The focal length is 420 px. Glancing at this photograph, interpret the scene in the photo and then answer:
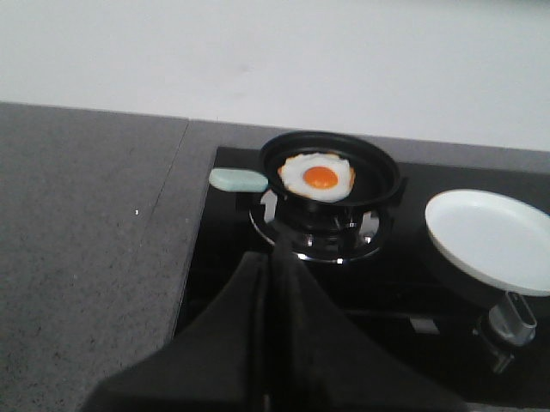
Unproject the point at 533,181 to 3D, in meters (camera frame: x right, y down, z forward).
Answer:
(0.407, -0.008, 0.672)

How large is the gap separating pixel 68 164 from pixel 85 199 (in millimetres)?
91

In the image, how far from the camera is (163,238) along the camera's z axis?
0.483 m

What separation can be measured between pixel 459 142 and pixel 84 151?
0.638 m

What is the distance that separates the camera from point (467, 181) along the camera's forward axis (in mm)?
652

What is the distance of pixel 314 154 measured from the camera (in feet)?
1.738

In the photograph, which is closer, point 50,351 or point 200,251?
point 50,351

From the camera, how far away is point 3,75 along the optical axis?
0.707 meters

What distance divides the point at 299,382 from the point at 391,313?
1.250 feet

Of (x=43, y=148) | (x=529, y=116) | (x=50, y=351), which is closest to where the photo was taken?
(x=50, y=351)

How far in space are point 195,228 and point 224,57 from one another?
0.323 meters

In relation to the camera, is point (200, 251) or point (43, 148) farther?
point (43, 148)

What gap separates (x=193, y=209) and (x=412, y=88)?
1.428 feet

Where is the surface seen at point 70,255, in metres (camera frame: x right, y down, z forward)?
(-0.216, 0.072, 0.448)

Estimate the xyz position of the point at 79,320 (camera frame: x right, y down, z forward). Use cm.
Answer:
(-17.7, 12.1, 38.3)

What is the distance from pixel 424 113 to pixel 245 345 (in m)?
0.752

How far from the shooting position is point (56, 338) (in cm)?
36.5

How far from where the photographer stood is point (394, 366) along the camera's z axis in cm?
6.2

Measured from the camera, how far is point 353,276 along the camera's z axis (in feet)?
1.488

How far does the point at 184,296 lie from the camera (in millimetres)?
412

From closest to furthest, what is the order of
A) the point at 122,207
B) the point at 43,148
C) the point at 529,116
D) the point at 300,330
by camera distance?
the point at 300,330 < the point at 122,207 < the point at 43,148 < the point at 529,116

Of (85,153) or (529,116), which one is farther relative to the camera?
(529,116)

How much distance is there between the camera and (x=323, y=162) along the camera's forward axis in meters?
0.505
